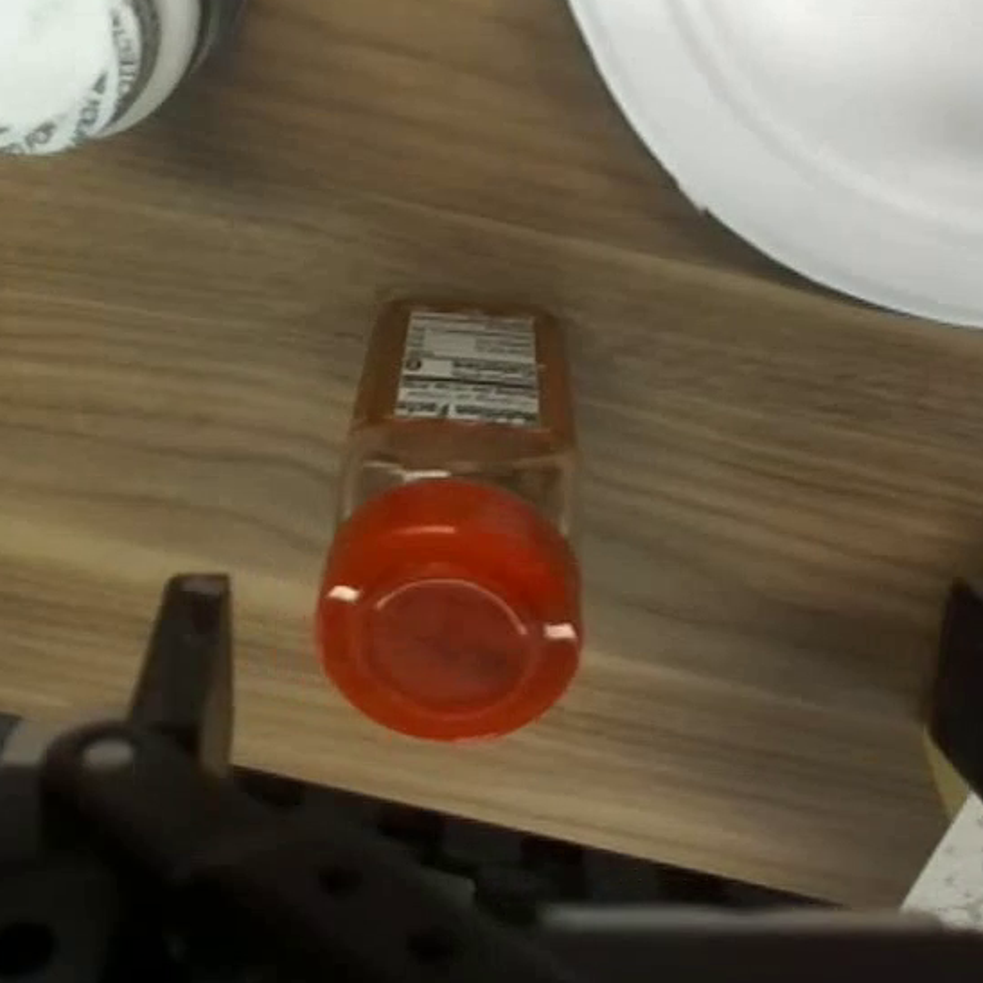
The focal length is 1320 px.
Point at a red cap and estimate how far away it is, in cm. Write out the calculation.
Pixel: (450, 588)
Endpoints: (448, 478), (448, 739)
Size in pixels = 739 - 478 = 261 px
Physical size ≈ 4.3 cm
Depth = focal length * physical size / size in pixels = 1320 * 4.3 / 261 = 21.7 cm
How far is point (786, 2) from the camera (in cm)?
25.9
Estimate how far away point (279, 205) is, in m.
0.294
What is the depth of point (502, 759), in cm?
36.0
